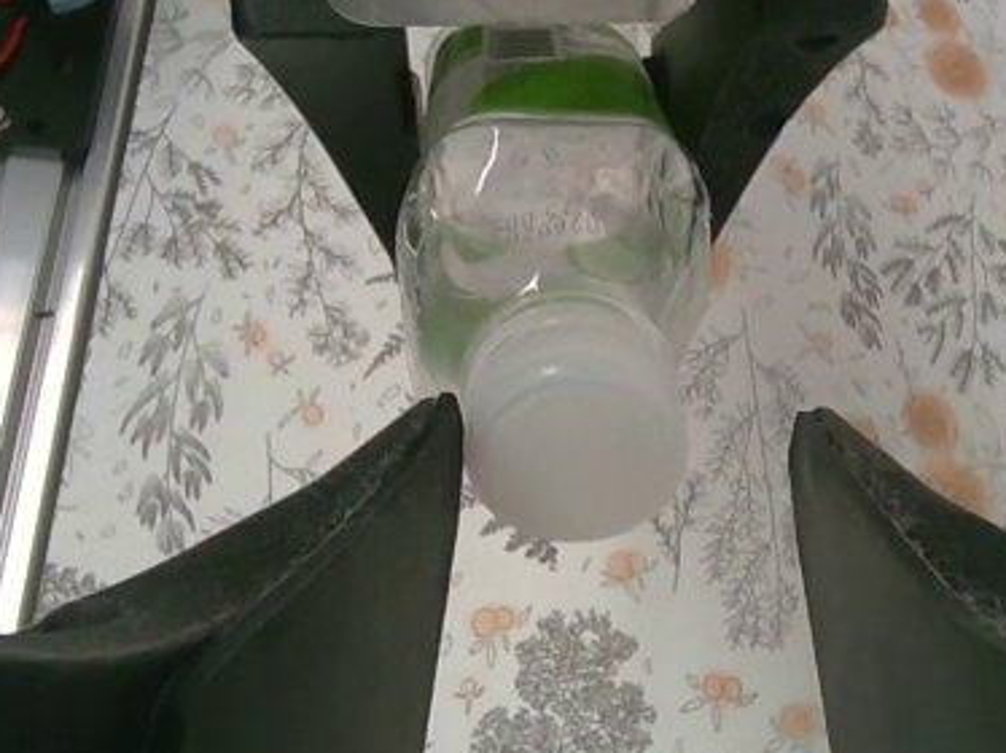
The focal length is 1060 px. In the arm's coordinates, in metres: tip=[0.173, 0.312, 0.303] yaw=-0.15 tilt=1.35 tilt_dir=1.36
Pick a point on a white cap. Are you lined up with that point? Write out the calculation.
White cap: pixel (574, 412)
Going straight down, the gripper lands at: (624, 430)
Gap right in the picture ≈ -0.007 m
Gap up in the picture ≈ 0.001 m
Picture right, in the arm's axes = (cos(yaw), sin(yaw)) = (cos(-0.15), sin(-0.15)) = (0.989, -0.149)
Picture up, in the arm's axes = (-sin(yaw), cos(yaw)) = (0.149, 0.989)
Move = gap right × picture right + gap up × picture up = -0.007 × (0.989, -0.149) + 0.001 × (0.149, 0.989) = (-0.007, 0.002) m
New position = tip + move = (0.173, 0.312) + (-0.007, 0.002) = (0.166, 0.314) m
Length of the move = √((-0.007)² + 0.002²) = 0.007 m
Lined up (within 0.02 m)? 0.007 < 0.02, so yes
